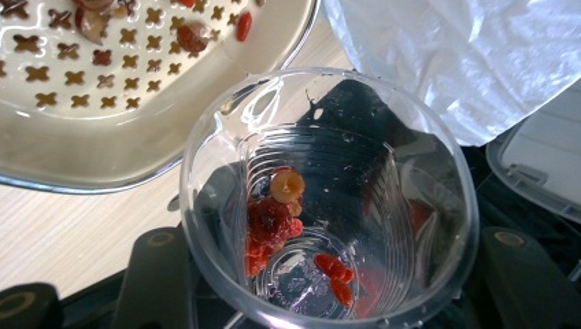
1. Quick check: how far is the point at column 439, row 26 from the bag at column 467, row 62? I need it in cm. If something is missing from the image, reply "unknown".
3.0cm.
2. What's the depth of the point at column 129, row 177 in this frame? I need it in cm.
13.5cm.
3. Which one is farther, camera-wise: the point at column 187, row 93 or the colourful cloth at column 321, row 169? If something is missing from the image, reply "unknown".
unknown
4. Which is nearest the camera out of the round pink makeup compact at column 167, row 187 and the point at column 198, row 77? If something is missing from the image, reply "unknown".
unknown
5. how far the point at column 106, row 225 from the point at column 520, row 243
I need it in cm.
34.5cm.
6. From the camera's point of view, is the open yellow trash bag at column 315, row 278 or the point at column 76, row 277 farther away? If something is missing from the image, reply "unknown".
unknown
